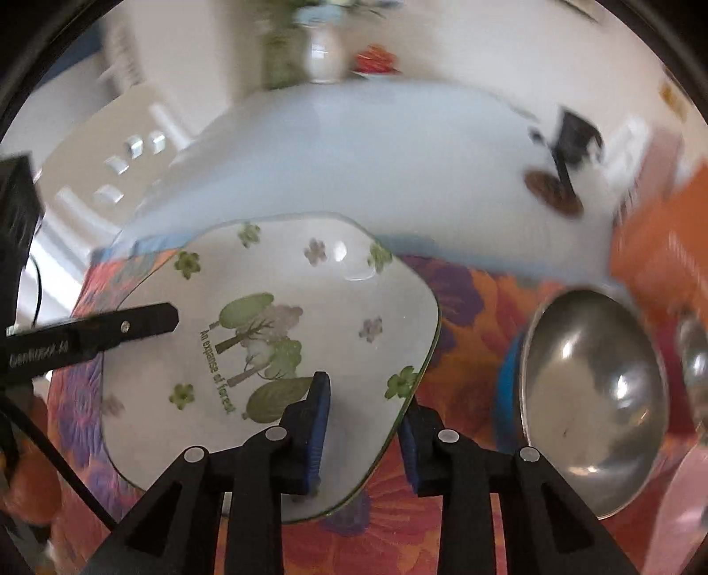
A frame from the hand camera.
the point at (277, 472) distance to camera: 2.5 inches.
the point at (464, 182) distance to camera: 8.9 inches.
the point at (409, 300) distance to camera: 5.0 inches.
